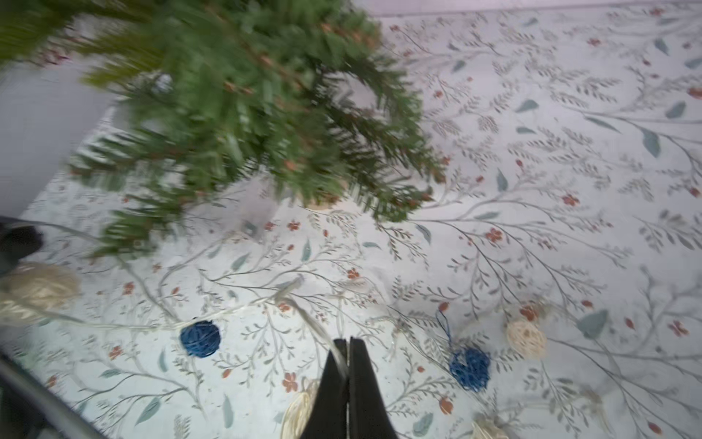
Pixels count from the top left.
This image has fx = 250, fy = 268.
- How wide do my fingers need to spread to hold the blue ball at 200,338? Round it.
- 5 centimeters
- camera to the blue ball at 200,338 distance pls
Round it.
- 30 centimeters
